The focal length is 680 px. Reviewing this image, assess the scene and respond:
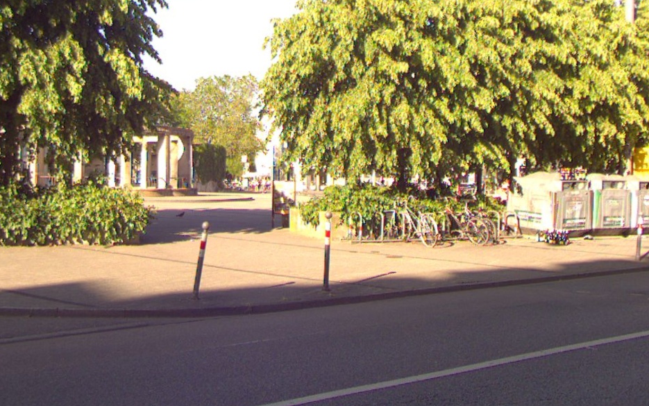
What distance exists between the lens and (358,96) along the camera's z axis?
15.3 metres

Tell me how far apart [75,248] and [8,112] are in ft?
11.2

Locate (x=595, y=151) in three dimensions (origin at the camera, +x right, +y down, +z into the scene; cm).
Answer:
(779, -147, 2117)

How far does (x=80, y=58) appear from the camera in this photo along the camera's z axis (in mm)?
12419

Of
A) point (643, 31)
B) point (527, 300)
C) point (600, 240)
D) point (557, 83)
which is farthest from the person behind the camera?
point (643, 31)

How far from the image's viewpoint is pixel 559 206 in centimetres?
1790

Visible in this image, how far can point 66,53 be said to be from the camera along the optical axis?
12.5 meters

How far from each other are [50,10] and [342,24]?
6.40 m

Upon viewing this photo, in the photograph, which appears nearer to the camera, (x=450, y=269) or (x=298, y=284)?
(x=298, y=284)

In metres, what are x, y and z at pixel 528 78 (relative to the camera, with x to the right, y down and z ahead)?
(5.11, -3.06, 18.10)

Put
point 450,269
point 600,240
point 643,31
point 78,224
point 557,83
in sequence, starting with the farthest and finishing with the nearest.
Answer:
1. point 643,31
2. point 557,83
3. point 600,240
4. point 78,224
5. point 450,269

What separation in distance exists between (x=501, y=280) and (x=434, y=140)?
17.3 feet

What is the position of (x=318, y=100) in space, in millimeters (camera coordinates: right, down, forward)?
(-191, -2381, 16557)

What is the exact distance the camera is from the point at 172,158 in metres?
40.4

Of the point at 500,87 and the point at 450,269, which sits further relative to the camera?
the point at 500,87

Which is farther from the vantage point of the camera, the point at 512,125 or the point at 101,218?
the point at 512,125

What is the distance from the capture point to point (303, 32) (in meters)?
16.3

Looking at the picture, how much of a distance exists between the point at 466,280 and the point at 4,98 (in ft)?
32.1

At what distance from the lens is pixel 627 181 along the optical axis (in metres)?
19.7

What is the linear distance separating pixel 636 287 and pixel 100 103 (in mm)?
9666

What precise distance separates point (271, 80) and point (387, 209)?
4.47 meters

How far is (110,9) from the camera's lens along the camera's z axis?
13.6 meters

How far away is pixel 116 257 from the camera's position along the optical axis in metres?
11.4
